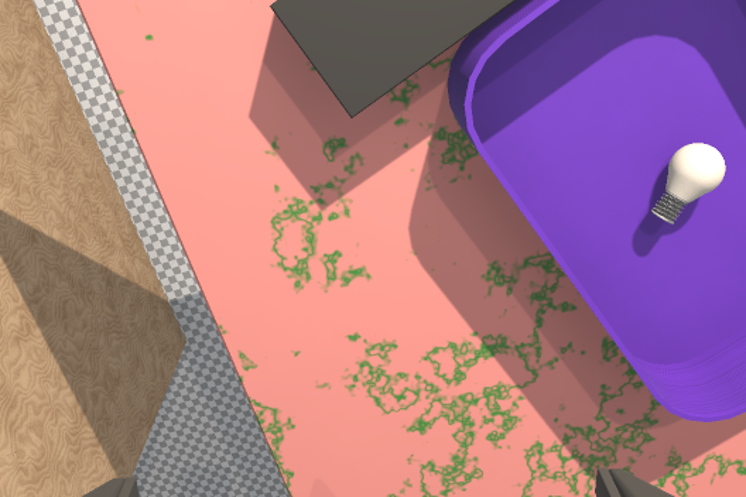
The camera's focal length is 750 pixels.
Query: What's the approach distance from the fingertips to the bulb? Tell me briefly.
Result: 28 cm more.
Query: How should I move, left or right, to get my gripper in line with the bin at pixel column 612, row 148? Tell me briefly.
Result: Right, judging by the image.
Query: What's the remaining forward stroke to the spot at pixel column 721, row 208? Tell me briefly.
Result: Estimated 30 cm.
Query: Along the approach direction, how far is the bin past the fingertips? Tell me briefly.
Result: I'd say 30 cm.
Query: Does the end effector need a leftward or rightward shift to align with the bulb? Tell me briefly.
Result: For the bulb, it's right.
